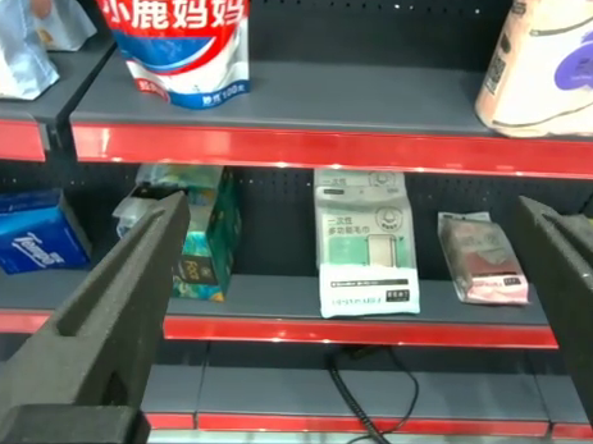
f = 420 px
<question>Could you tell me how far apart the spot at pixel x=278, y=379 and the spot at pixel x=347, y=74 really are? (Unit: millimeters) Tell me briefly.</question>
<answer>Roughly 732 mm.</answer>
<question>I'd like to know which is nearer the camera: the spot at pixel x=422, y=230 or the spot at pixel x=278, y=379. Tell me briefly.</question>
<answer>The spot at pixel x=422, y=230.</answer>
<question>Give the 3D distance separating the spot at pixel x=71, y=177 and the spot at pixel x=267, y=358. (Unit: millimeters) Answer in a sentence.</question>
<answer>My estimate is 577 mm.</answer>
<question>Answer this for the image: the spot at pixel x=186, y=78 closer to the camera than the spot at pixel x=71, y=177?</question>
<answer>Yes</answer>
<question>What is the distance between the camera and the spot at pixel x=347, y=74? (Unit: millimeters) Tell me briefly.</question>
<answer>502 mm from the camera.</answer>
